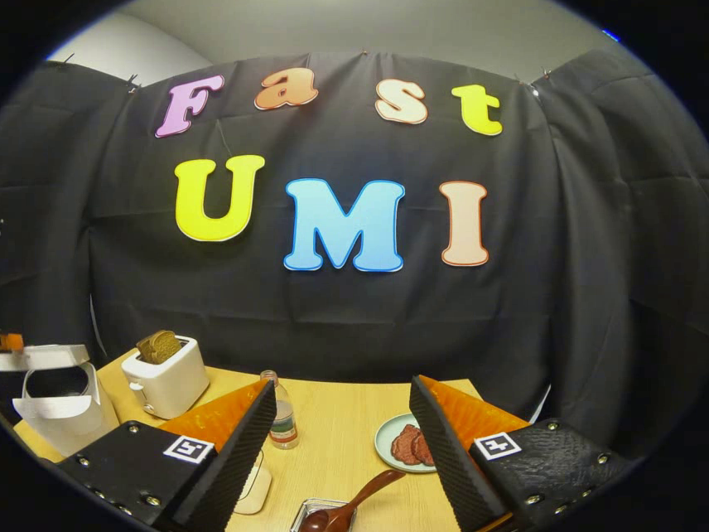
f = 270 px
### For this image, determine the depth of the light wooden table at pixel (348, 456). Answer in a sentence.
The camera is separated from the light wooden table at pixel (348, 456) by 0.399m.

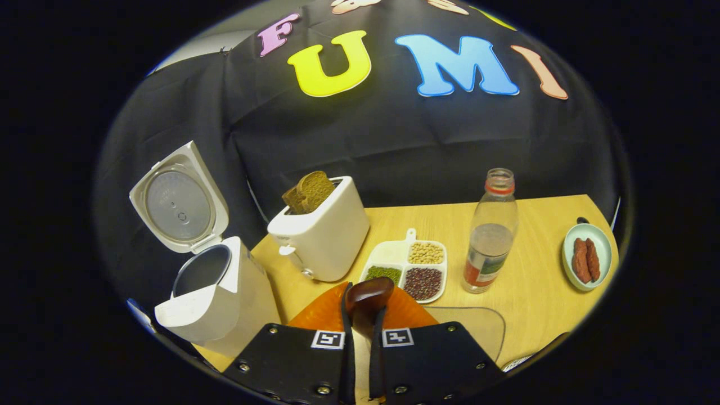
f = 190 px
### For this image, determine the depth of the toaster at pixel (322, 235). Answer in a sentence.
The camera is separated from the toaster at pixel (322, 235) by 0.305m.

